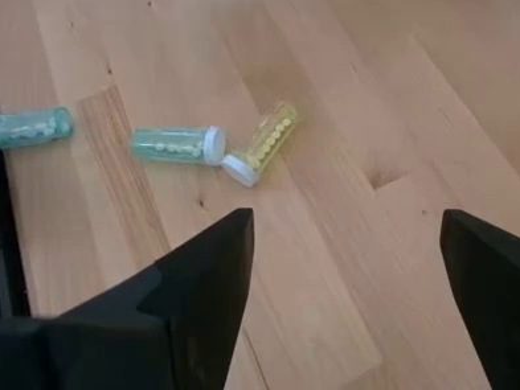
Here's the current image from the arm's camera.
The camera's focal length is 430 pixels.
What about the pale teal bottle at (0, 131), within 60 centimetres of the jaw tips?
Yes.
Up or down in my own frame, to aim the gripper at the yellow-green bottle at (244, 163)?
It's down in the gripper's frame.
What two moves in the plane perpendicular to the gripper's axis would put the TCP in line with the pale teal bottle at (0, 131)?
You'd move 0.24 metres to the left and 0.04 metres down.
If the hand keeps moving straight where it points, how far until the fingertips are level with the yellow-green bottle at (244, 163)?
Something like 0.17 metres.
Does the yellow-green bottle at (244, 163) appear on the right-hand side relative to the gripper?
No.
